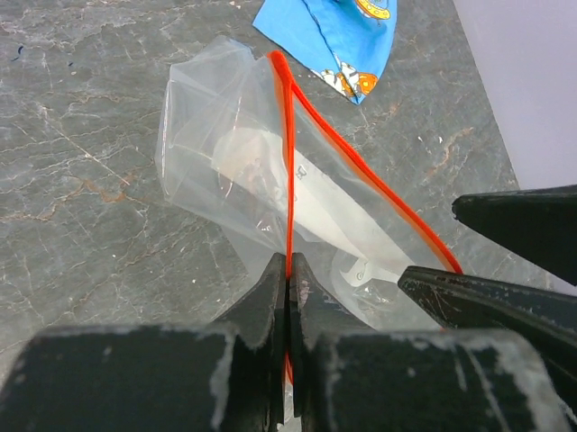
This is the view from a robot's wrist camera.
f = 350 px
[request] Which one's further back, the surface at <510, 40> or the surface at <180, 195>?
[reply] The surface at <510, 40> is deeper.
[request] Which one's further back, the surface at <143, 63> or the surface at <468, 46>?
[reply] The surface at <468, 46> is deeper.
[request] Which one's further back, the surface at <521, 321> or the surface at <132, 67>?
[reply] The surface at <132, 67> is deeper.
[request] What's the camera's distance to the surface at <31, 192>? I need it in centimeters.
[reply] Roughly 24.0 cm.
